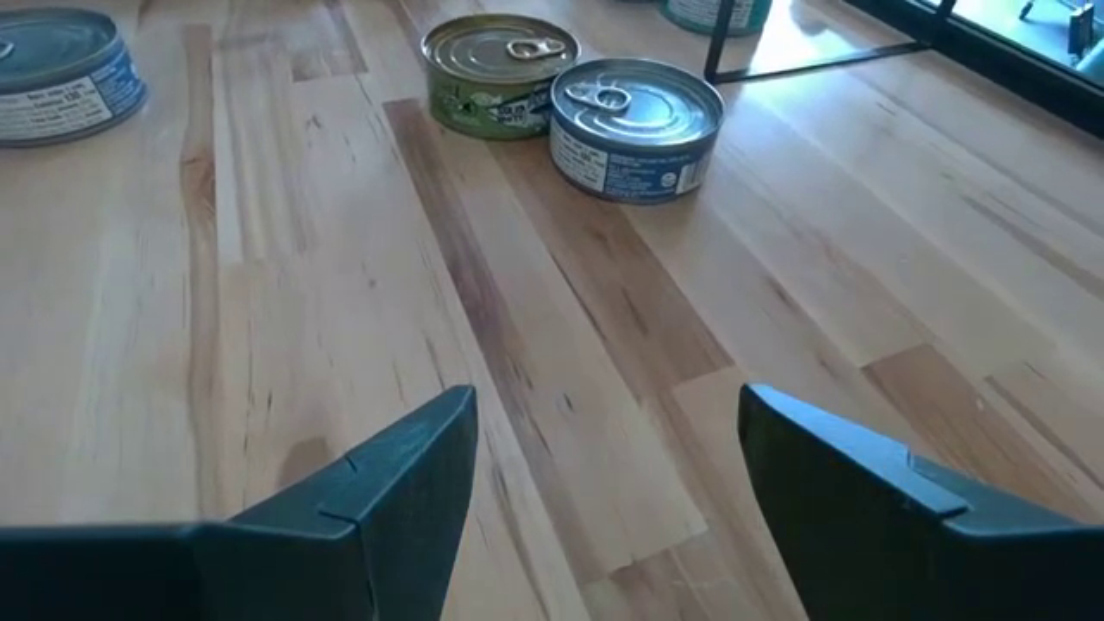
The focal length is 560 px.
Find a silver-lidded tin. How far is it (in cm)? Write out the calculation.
Pixel: (639, 112)
Edge pixels: (553, 127), (716, 134)
Apparent span = √((716 - 553)² + (134 - 127)²) = 163 px
Actual span ≈ 7.7 cm
Depth = focal length × actual span / apparent span = 560 × 7.7 / 163 = 26.5 cm
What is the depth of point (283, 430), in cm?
18.2
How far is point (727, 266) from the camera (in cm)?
24.9
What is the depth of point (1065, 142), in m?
0.344
